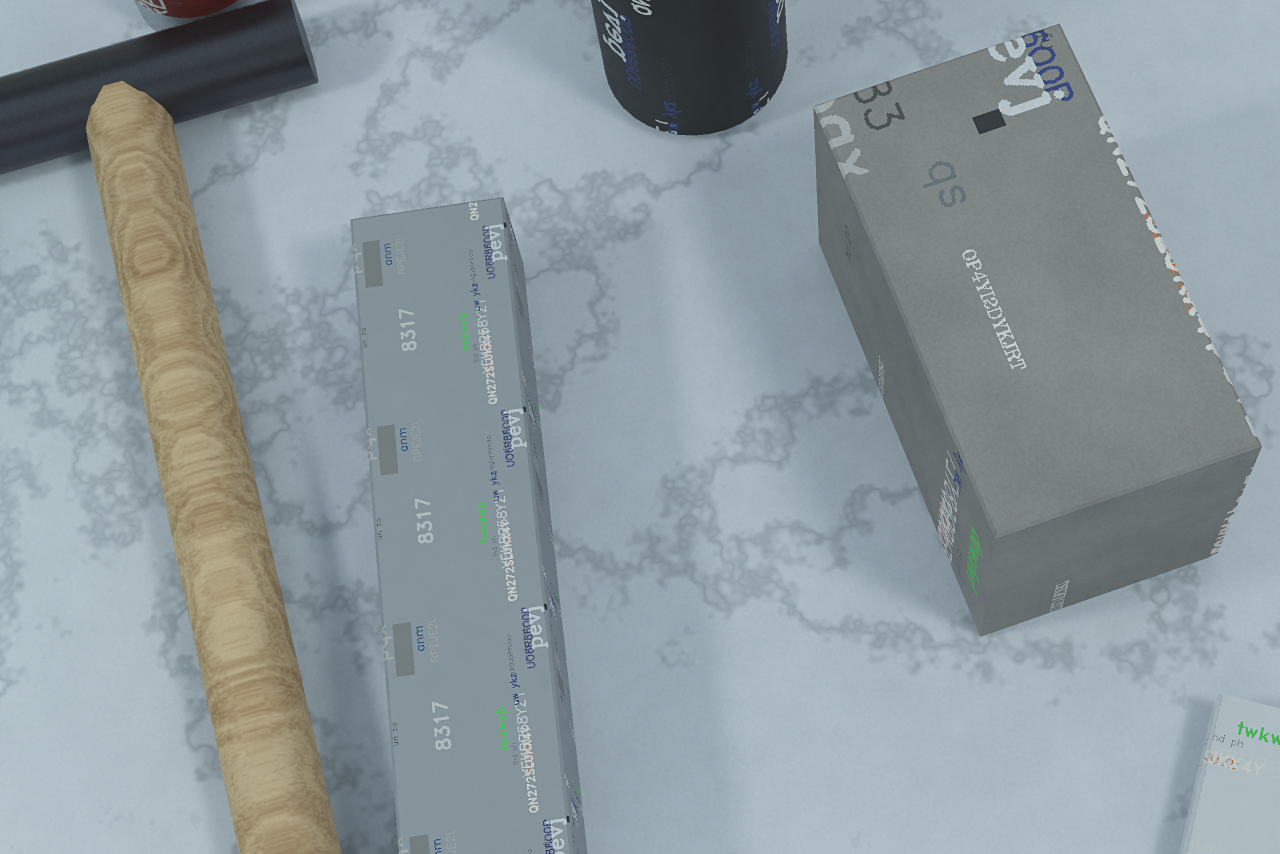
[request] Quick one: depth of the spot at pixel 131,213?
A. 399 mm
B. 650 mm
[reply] B.
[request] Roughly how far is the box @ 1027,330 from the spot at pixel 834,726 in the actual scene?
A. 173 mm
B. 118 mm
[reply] B.
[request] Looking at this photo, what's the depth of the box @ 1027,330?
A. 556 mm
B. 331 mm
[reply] A.
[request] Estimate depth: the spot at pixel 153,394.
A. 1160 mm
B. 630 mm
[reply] B.
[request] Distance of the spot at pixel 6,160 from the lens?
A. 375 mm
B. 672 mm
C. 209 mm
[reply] B.
